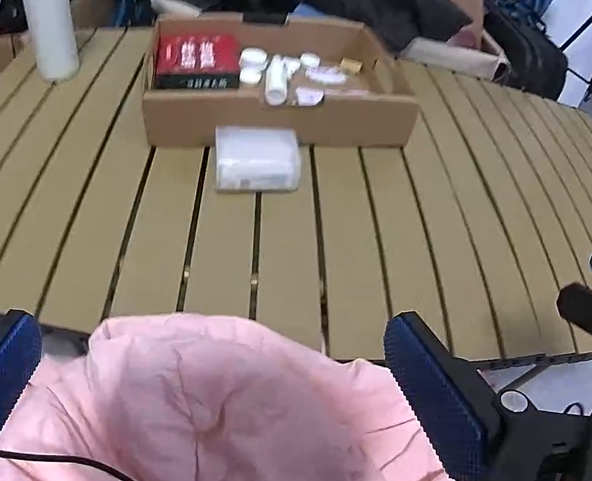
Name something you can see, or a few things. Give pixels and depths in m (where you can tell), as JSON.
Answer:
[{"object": "white bottle", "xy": [47, 14], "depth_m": 0.389}, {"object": "slatted wooden table", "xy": [95, 225], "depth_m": 0.345}, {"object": "clear plastic box", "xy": [257, 167]}, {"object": "cardboard tray", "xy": [281, 123], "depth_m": 0.421}, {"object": "red box", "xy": [198, 60], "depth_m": 0.478}]

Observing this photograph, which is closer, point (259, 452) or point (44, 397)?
point (259, 452)

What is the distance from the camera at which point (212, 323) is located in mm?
277

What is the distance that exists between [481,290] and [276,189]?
0.235 metres

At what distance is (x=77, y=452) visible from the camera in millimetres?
194

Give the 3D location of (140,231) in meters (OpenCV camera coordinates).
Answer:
(-0.140, -0.007, 0.350)

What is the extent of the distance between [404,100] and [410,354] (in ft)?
1.269

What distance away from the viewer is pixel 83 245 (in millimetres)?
330

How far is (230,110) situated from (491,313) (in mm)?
335

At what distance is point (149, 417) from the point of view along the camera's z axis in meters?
0.198

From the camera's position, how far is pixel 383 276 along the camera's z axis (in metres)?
0.373

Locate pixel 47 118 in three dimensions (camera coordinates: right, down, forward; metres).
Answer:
(-0.303, -0.148, 0.419)

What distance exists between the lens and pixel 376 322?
339 millimetres

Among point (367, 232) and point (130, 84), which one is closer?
point (367, 232)

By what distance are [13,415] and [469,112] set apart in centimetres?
68.2

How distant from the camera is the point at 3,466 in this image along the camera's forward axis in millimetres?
179

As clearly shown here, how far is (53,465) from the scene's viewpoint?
0.186 meters
